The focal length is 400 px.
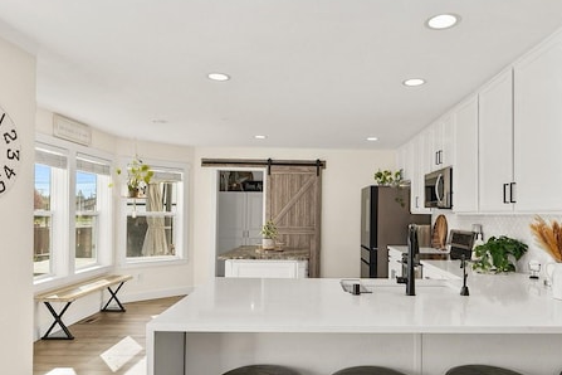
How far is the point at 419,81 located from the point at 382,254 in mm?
2588

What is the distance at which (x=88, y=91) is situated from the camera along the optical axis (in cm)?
348

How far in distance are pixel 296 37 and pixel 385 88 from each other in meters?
1.10

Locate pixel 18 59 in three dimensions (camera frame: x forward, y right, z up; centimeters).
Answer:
(270, -161, 78)

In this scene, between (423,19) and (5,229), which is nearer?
(423,19)

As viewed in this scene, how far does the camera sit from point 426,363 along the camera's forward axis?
1.83 metres

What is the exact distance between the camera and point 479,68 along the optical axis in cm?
255

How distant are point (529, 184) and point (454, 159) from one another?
1.17 meters

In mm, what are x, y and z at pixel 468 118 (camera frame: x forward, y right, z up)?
(3048, 1485, 540)

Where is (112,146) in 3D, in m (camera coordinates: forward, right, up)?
(5.67, -2.25, 0.54)

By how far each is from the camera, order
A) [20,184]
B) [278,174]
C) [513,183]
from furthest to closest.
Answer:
[278,174]
[20,184]
[513,183]

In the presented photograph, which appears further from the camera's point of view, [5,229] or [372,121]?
[372,121]

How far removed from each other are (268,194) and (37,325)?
3.31 m

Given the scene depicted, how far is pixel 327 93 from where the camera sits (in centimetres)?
328

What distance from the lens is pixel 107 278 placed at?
203 inches

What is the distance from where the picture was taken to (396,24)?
205 centimetres

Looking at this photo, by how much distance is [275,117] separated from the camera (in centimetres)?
416

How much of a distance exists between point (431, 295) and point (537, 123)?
3.65ft

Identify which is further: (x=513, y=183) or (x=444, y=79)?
(x=444, y=79)

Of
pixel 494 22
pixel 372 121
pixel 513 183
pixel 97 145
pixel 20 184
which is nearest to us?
pixel 494 22

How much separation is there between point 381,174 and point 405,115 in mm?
1558

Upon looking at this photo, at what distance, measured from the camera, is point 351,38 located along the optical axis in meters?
2.24

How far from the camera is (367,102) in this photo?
11.4ft
